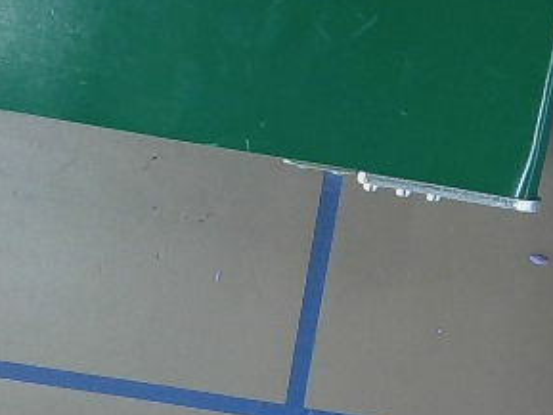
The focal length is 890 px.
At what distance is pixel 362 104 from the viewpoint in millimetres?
373

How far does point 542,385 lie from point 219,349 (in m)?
0.176

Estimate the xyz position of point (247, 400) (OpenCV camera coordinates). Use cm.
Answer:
(-1.5, 10.5, 49.3)

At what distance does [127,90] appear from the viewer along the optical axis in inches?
14.97

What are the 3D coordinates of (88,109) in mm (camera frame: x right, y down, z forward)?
(-80, -42, 383)

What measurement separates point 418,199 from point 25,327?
0.222 metres

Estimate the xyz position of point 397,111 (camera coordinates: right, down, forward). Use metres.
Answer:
(0.051, -0.041, 0.372)

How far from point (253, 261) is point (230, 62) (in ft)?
0.437

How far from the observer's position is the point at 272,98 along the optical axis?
1.233ft

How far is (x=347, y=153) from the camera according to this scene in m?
0.378

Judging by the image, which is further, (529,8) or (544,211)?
(544,211)

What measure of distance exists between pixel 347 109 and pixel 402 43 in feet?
0.121

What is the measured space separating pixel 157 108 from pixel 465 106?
131 millimetres

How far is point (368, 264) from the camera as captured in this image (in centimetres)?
46.8

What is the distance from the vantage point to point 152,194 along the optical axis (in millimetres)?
467

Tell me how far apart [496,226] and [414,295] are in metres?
0.057

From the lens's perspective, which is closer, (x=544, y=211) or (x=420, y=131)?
(x=420, y=131)

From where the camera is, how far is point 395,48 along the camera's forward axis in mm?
367

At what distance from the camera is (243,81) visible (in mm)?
375

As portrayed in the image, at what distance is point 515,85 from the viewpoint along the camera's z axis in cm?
36.6
